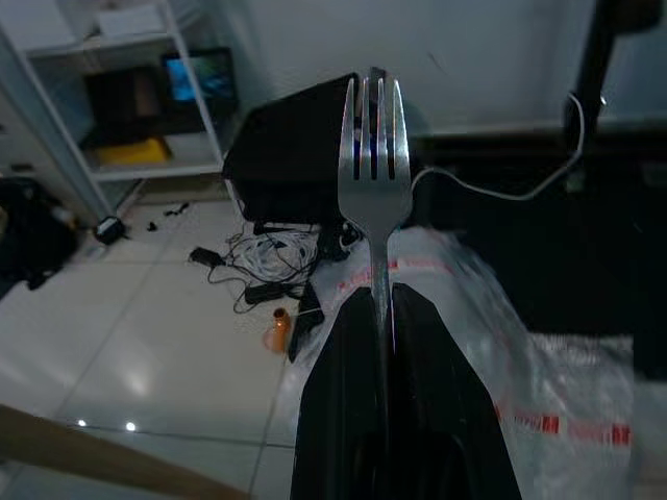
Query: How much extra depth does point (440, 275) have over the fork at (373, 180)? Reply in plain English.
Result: The difference in camera distance, point (440, 275) minus the fork at (373, 180), is 0.628 m.
